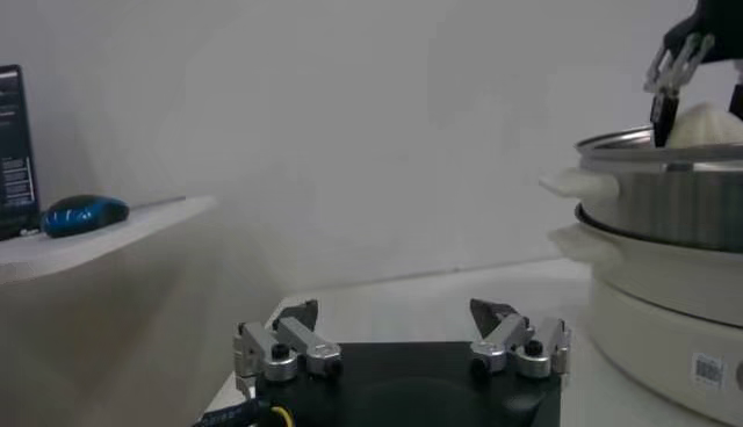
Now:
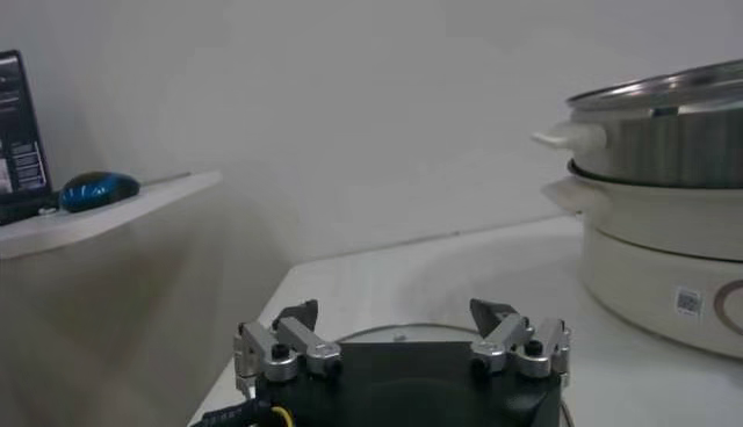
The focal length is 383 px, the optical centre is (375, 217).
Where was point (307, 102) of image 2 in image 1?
[308, 131]
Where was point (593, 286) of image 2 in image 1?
[600, 340]
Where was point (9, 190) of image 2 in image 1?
out of view
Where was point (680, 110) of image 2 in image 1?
[696, 167]
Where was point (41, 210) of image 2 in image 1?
[23, 231]
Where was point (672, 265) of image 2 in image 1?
[689, 328]
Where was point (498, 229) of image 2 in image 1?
[498, 268]
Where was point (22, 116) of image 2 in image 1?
[16, 131]
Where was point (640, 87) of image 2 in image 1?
[650, 134]
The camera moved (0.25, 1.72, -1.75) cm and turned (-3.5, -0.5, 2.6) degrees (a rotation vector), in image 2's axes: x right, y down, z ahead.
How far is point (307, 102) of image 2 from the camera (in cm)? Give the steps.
Same point in image 1: (308, 131)
Lens distortion: small
Without the rotation = (308, 131) rotated by (3.5, 0.5, -2.6) degrees = (306, 109)
Shift in y = 109 − 102 = 7 px, too small to triangulate
Estimated depth ≈ 66.0 cm
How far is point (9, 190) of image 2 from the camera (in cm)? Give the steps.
Same point in image 1: out of view, so can't triangulate
Estimated depth ≈ 60.7 cm
